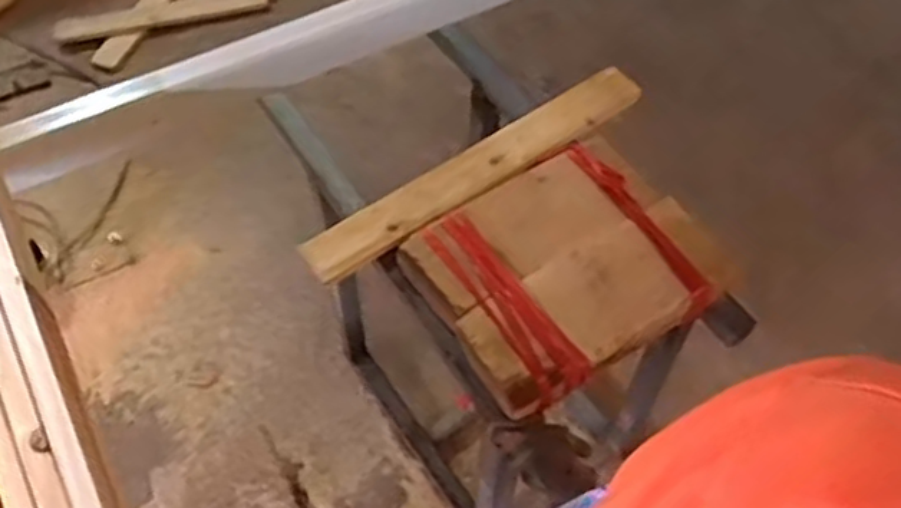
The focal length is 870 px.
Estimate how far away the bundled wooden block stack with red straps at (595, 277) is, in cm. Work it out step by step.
Edges: (471, 364), (707, 238)
Actual size ≈ 28.8 cm
Apparent size = √((707 − 471)² + (364 − 238)²) = 268 px
Depth = focal length × actual size / apparent size = 870 × 28.8 / 268 = 93.5 cm
